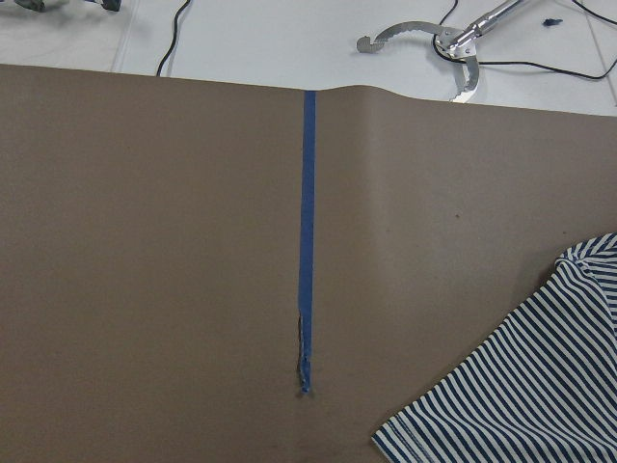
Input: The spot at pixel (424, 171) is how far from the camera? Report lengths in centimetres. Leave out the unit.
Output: 37.3
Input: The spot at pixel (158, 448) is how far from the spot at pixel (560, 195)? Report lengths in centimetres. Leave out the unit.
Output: 36.1
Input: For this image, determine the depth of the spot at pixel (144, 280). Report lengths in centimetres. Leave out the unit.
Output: 31.2
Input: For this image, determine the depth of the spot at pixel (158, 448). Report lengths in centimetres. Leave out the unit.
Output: 27.0
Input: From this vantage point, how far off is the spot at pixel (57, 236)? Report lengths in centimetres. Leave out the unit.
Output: 31.9
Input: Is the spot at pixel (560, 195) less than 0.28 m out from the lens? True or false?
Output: False.
